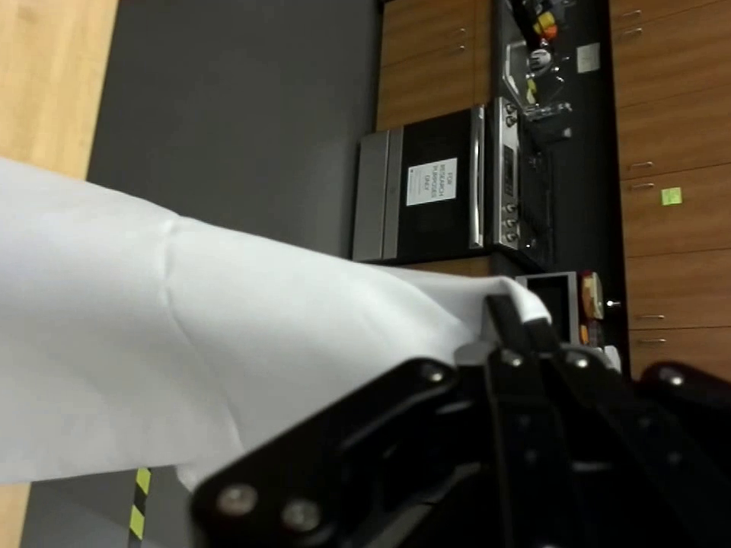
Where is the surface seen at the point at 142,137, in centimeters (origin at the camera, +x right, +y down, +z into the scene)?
(-75.0, -46.3, 196.7)

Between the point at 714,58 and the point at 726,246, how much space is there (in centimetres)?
86.8

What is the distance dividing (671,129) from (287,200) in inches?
66.94

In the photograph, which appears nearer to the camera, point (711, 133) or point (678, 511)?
point (678, 511)

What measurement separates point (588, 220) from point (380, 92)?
4.581ft

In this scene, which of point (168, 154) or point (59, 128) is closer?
point (59, 128)

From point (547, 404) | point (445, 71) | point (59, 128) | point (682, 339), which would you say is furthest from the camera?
point (445, 71)

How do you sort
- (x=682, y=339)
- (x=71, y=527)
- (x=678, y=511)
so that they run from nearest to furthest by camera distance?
1. (x=678, y=511)
2. (x=71, y=527)
3. (x=682, y=339)

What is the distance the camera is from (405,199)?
2.821 metres

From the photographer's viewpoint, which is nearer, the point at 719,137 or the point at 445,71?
the point at 719,137

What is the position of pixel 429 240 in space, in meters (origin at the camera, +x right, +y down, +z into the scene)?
(0.308, -0.160, 2.668)

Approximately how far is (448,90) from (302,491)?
3.058 metres

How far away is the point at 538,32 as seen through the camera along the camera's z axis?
3.167 metres

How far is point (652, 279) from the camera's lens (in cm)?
212.7

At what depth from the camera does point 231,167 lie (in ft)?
7.524

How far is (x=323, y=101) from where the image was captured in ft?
9.360

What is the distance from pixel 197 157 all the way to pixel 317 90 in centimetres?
91.4

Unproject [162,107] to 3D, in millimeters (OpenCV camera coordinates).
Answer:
(-712, -589, 2049)

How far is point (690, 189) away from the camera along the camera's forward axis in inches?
84.56

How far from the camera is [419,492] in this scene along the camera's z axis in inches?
4.55

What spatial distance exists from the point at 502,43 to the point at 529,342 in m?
3.051

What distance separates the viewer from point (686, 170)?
2.186 m

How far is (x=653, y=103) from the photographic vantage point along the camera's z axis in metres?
2.378
